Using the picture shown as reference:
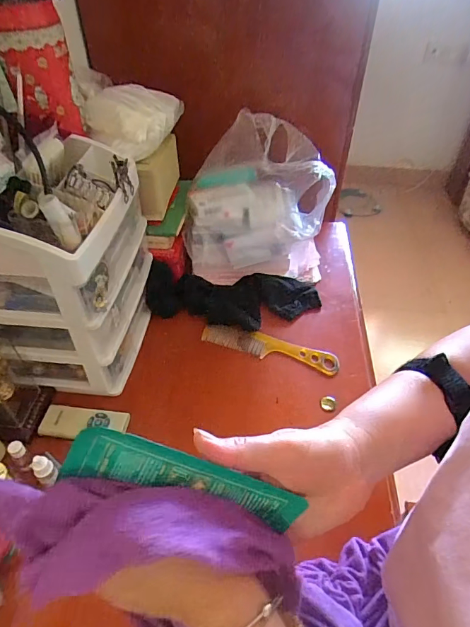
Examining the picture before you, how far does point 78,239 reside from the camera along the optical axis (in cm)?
42.3

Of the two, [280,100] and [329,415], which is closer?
[329,415]

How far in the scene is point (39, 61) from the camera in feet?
1.678

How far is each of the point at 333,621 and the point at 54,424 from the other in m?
0.377

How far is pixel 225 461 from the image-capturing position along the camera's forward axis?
24.0 centimetres

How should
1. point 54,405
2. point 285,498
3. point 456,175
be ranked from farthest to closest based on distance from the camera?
1. point 456,175
2. point 54,405
3. point 285,498

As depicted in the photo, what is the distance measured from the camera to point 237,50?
0.565m

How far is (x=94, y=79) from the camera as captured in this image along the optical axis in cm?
63.4

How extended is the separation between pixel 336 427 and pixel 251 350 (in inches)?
13.51

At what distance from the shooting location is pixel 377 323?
2037 mm

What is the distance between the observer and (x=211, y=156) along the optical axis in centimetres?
68.6

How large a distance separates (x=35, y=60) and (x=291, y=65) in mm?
408

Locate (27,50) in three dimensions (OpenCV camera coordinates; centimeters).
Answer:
(-25.0, -31.7, 49.8)

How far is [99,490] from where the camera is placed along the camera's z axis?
22.3 cm

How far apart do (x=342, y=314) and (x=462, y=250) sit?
5.661 ft

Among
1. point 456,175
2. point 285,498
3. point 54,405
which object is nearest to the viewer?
point 285,498

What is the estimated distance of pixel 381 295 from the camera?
2087 millimetres

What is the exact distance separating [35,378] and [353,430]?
1.465 ft

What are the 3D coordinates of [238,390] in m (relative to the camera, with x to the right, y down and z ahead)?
(0.005, 0.107, 0.572)

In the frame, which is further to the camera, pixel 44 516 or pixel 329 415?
pixel 329 415

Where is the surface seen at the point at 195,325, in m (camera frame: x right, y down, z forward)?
(-0.062, 0.018, 0.645)

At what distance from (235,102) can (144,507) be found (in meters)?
0.712
